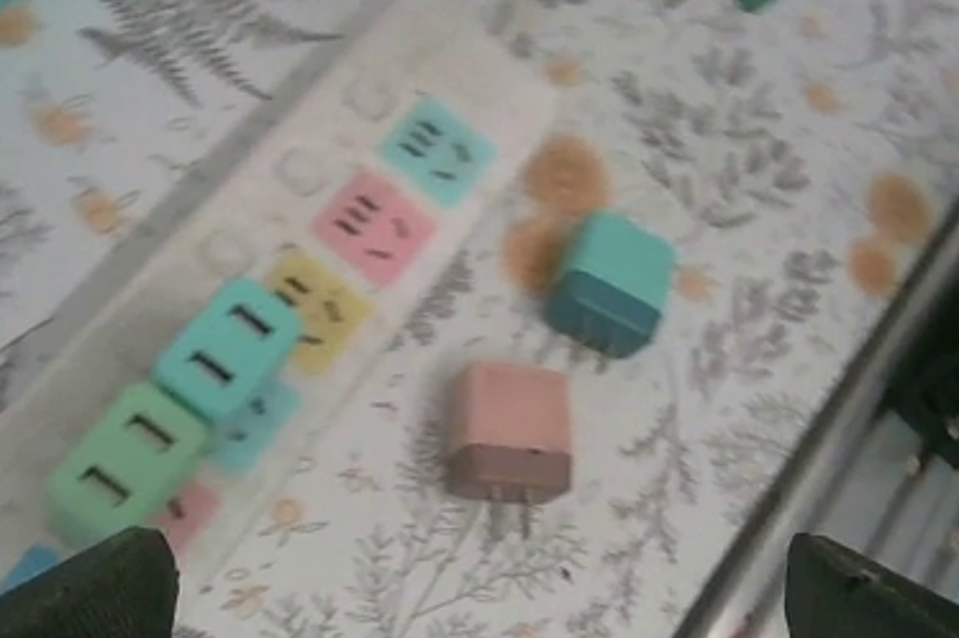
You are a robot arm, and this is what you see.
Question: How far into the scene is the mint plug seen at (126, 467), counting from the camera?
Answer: approximately 25.8 cm

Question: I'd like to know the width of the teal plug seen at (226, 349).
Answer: approximately 2.7 cm

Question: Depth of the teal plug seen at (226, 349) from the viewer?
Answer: approximately 27.6 cm

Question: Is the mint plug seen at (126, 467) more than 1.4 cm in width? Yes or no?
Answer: yes

